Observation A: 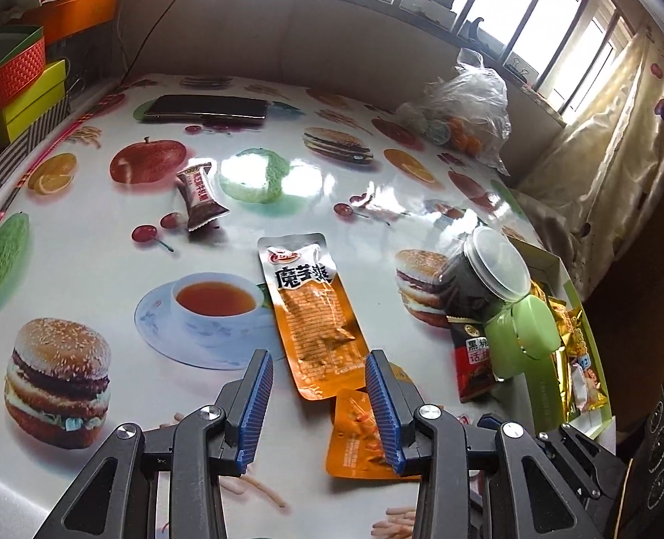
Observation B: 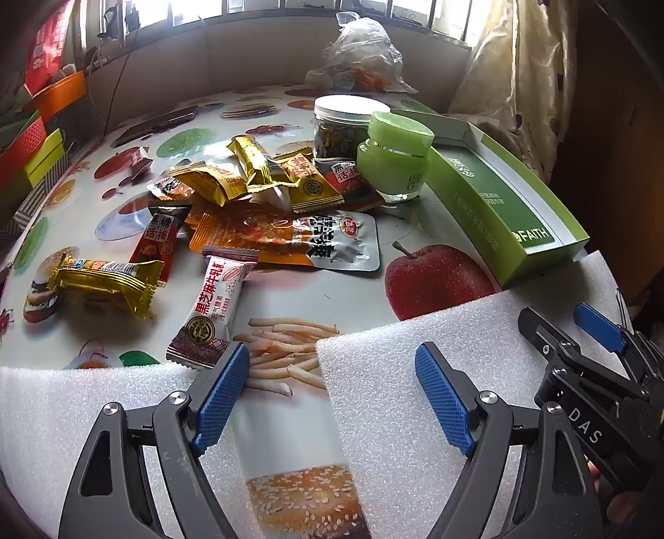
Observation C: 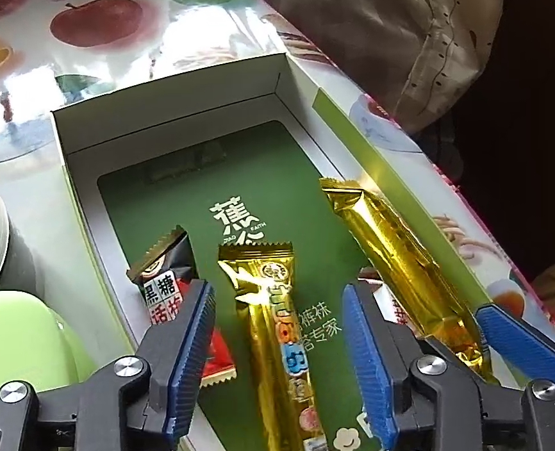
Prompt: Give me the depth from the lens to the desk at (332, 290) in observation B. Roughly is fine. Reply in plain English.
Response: The desk at (332, 290) in observation B appears at a camera distance of 15cm.

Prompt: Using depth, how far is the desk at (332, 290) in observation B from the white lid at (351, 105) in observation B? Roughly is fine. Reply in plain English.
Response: The vector from the desk at (332, 290) in observation B to the white lid at (351, 105) in observation B has a length of 17cm.

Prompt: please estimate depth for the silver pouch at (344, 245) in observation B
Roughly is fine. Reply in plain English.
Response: The z-distance from the camera to the silver pouch at (344, 245) in observation B is 16cm.

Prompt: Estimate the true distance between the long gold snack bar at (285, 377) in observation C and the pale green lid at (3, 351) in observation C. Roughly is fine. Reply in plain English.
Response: The distance from the long gold snack bar at (285, 377) in observation C to the pale green lid at (3, 351) in observation C is 10cm.

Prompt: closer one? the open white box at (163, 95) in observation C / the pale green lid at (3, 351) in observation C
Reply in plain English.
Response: Comparing how far the open white box at (163, 95) in observation C and the pale green lid at (3, 351) in observation C are from the camera, the nearer is the pale green lid.

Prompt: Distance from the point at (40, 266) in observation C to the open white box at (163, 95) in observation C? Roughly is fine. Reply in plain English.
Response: The open white box at (163, 95) in observation C and the point at (40, 266) in observation C are 11cm apart.

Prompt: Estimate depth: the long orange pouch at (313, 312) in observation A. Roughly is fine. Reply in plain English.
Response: The depth of the long orange pouch at (313, 312) in observation A is 18cm.

